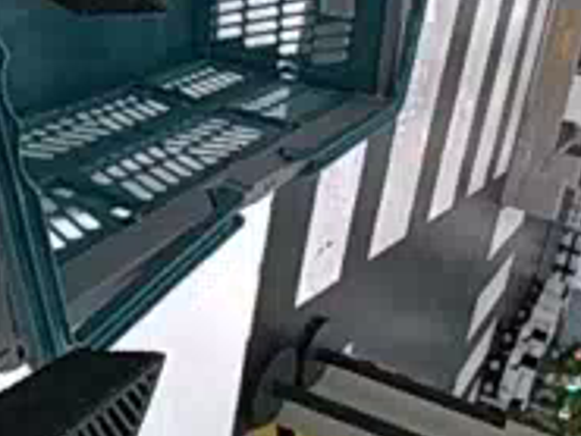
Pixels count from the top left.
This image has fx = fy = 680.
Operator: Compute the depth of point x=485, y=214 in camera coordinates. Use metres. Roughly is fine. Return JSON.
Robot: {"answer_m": 5.86}
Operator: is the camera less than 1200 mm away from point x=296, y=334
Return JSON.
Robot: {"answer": false}
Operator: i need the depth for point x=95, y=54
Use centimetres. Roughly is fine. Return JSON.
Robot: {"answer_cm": 42}
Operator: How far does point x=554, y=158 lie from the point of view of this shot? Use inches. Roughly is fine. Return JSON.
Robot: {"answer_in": 302}
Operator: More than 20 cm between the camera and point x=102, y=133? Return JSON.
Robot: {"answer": true}
